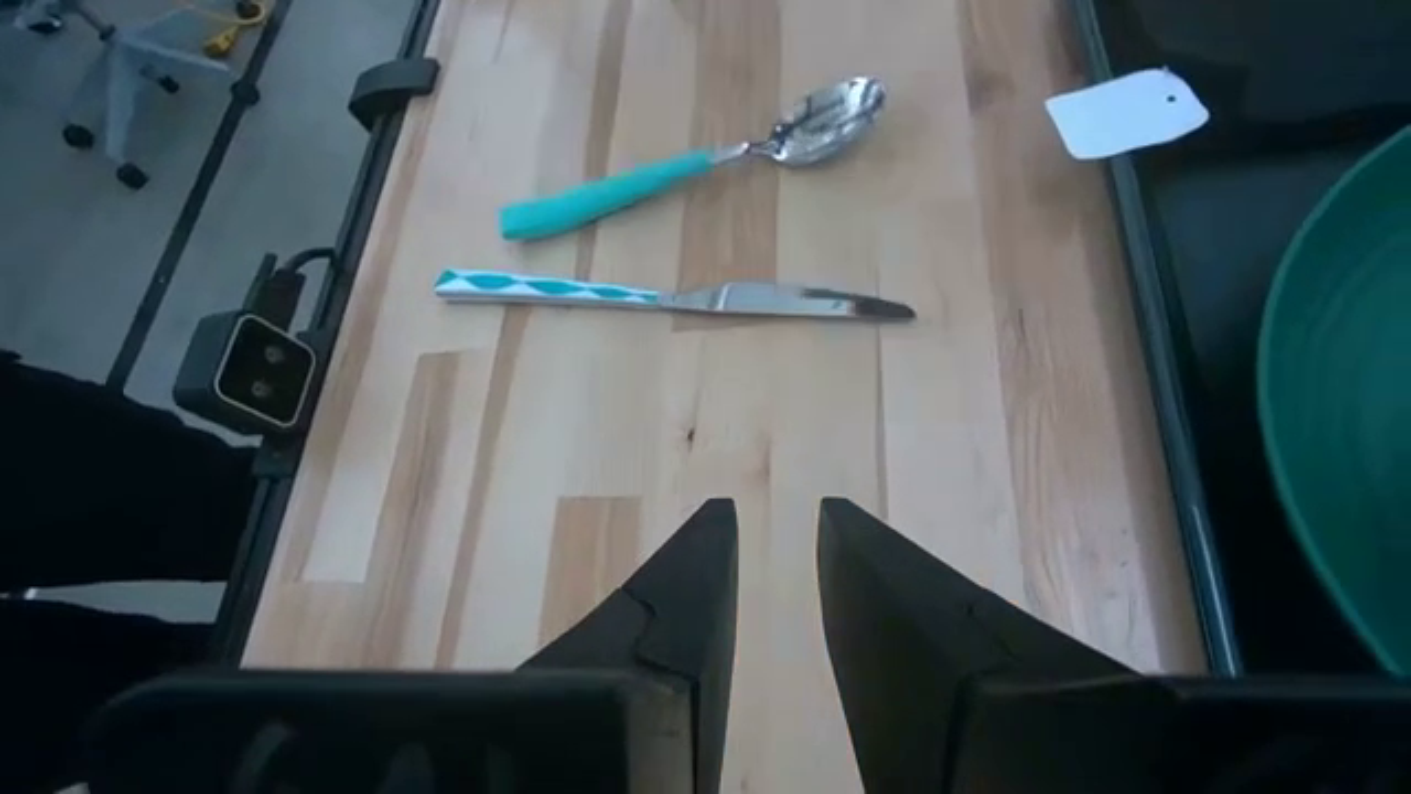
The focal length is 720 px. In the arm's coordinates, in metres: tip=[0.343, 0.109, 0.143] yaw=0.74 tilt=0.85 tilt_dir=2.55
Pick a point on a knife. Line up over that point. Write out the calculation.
Knife: pixel (766, 298)
Spot straight below the gripper: (855, 652)
Error right in the image: about -0.026 m
Error up in the image: about 0.145 m
Image right, in the arm's axes = (cos(yaw), sin(yaw)) = (cos(0.74), sin(0.74)) = (0.738, 0.674)
Image up, in the arm's axes = (-sin(yaw), cos(yaw)) = (-0.674, 0.738)
Move = error right * image right + error up * image up = -0.026 * (0.738, 0.674) + 0.145 * (-0.674, 0.738) = (-0.117, 0.089) m
New position = tip + move = (0.343, 0.109) + (-0.117, 0.089) = (0.226, 0.198) m
Distance to move = sqrt((-0.117)^2 + 0.089^2) = 0.147 m
Lined up already (within 0.02 m)? 0.147 >= 0.02, so no
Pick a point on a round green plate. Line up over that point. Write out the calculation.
Round green plate: pixel (1334, 334)
Spot straight below the gripper: (855, 652)
Error right in the image: about 0.162 m
Error up in the image: about 0.092 m
Image right, in the arm's axes = (cos(yaw), sin(yaw)) = (cos(0.74), sin(0.74)) = (0.738, 0.674)
Image up, in the arm's axes = (-sin(yaw), cos(yaw)) = (-0.674, 0.738)
Move = error right * image right + error up * image up = 0.162 * (0.738, 0.674) + 0.092 * (-0.674, 0.738) = (0.058, 0.177) m
New position = tip + move = (0.343, 0.109) + (0.058, 0.177) = (0.401, 0.286) m
Distance to move = sqrt(0.058^2 + 0.177^2) = 0.186 m
Lined up already (within 0.02 m)? 0.186 >= 0.02, so no
